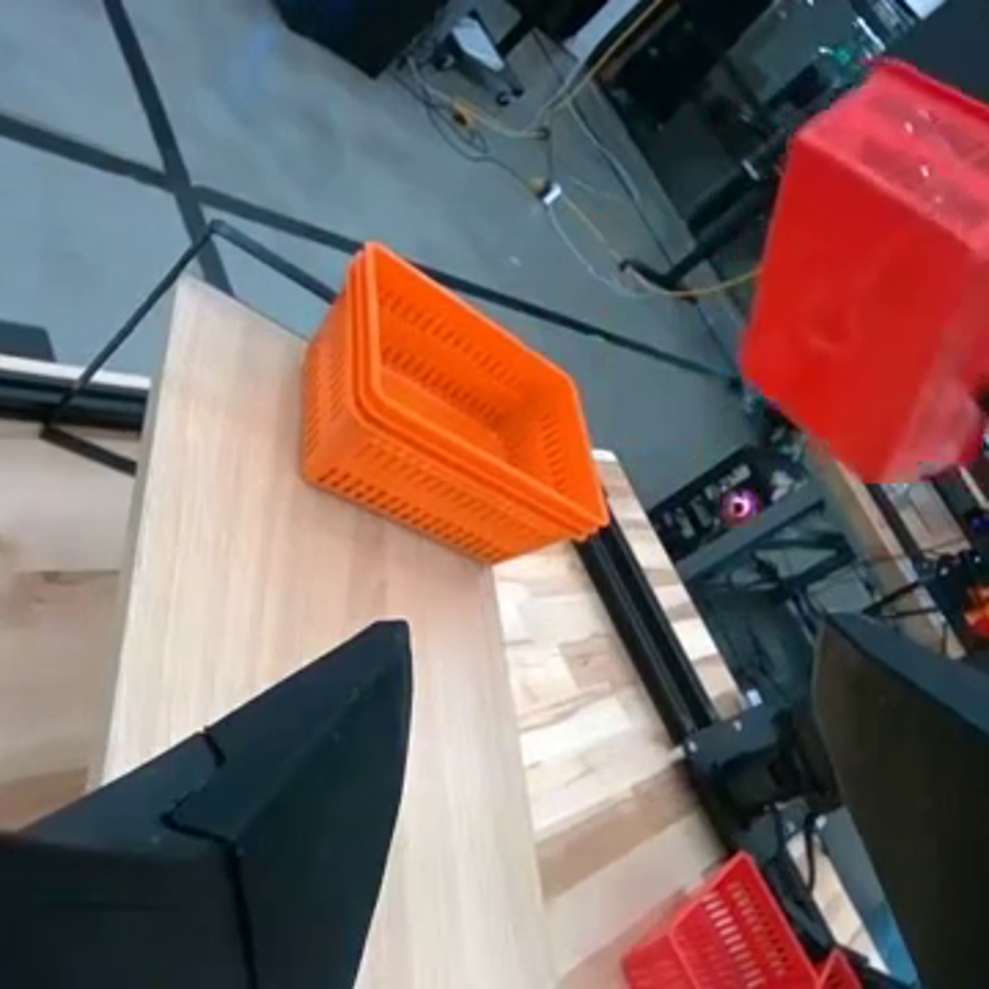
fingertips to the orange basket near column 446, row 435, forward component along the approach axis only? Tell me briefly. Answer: Close to 0.284 m.
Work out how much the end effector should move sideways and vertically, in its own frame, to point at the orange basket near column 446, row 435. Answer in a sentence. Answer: You'd move 0.048 m to the left and 0.051 m down.
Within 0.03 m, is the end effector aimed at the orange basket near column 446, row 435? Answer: no
